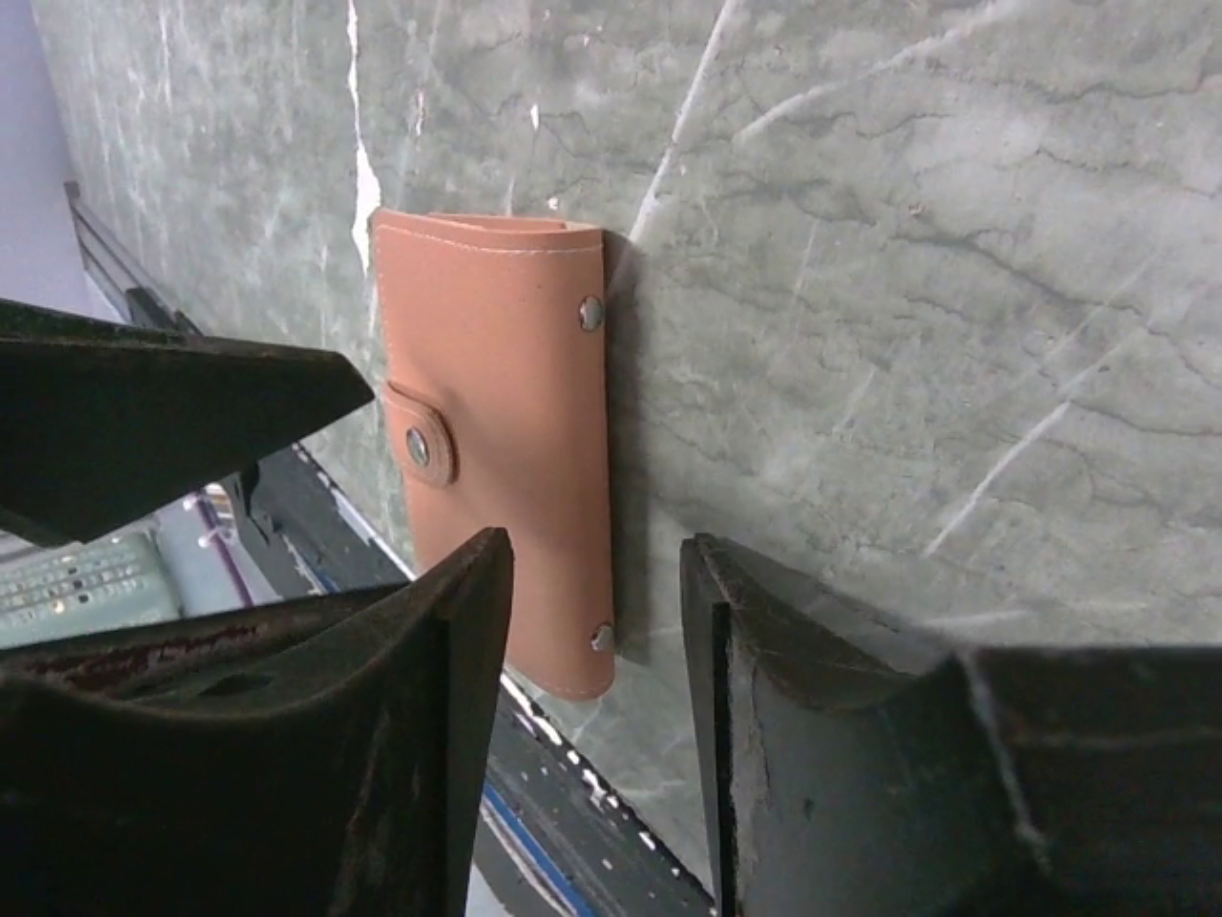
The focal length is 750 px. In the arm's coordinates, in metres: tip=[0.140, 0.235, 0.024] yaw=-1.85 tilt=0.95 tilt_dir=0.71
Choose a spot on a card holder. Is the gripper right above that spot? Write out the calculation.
Card holder: at (493, 396)
Spot straight below the gripper: (664, 514)
Error right in the image ≈ -0.030 m
Error up in the image ≈ 0.022 m
Image right, in the arm's axes = (cos(yaw), sin(yaw)) = (cos(-1.85), sin(-1.85)) = (-0.276, -0.961)
Image up, in the arm's axes = (-sin(yaw), cos(yaw)) = (0.961, -0.276)
Move = error right × image right + error up × image up = -0.030 × (-0.276, -0.961) + 0.022 × (0.961, -0.276) = (0.029, 0.023) m
Goal = tip + move = (0.140, 0.235) + (0.029, 0.023) = (0.169, 0.258) m
Length of the move = √(0.029² + 0.023²) = 0.037 m
Lined up (within 0.02 m)? 0.037 ≥ 0.02, so no
